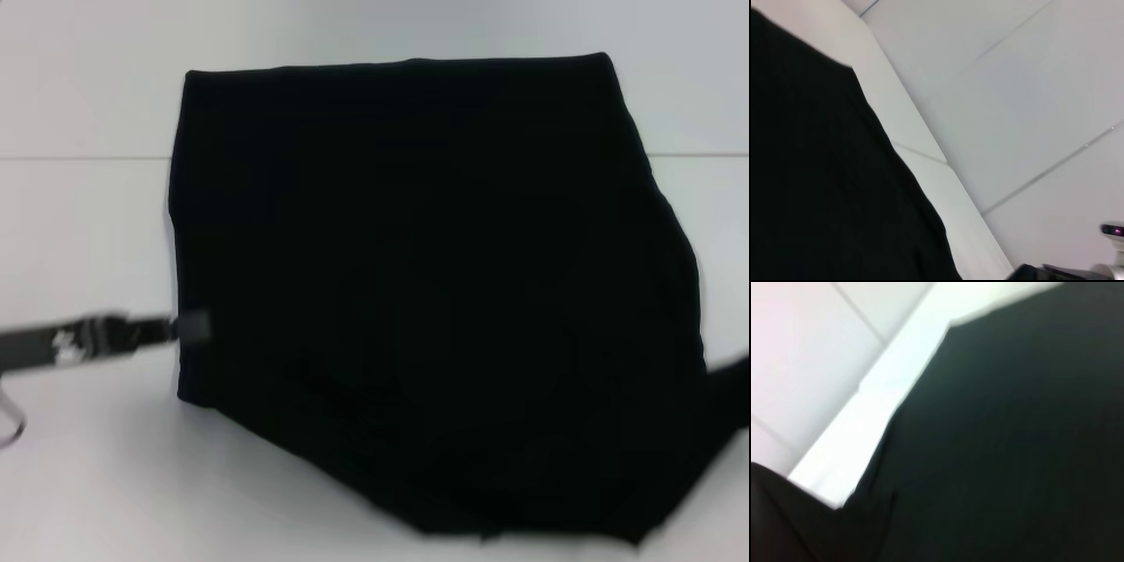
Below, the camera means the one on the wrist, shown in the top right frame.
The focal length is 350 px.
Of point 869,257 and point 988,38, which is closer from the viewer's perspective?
point 869,257

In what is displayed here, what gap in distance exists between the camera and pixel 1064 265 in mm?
831

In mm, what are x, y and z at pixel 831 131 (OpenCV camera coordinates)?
(-144, -14, 503)

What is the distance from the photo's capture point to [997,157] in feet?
3.06

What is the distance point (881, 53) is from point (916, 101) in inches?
7.16

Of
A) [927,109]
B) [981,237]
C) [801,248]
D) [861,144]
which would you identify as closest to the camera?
[801,248]

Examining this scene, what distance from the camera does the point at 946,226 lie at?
0.67 metres

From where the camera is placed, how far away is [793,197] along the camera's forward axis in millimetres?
352

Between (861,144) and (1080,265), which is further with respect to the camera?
(1080,265)

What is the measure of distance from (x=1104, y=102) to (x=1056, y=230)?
32.5 cm

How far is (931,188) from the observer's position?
717 mm

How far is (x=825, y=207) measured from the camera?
38.4 cm

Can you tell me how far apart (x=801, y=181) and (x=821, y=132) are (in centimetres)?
11.4

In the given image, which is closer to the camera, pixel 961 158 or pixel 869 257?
pixel 869 257

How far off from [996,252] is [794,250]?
1.996 ft

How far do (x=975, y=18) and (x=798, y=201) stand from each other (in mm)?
806

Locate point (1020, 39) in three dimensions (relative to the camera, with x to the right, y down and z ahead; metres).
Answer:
(0.232, -0.271, 0.948)

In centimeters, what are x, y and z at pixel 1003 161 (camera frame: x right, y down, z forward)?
(18.1, 5.1, 92.5)

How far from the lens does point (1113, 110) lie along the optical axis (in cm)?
84.0

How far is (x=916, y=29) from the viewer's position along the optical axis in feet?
3.53

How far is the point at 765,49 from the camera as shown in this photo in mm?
487

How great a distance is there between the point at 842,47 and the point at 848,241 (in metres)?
0.52

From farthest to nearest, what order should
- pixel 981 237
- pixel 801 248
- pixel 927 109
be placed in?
pixel 927 109, pixel 981 237, pixel 801 248
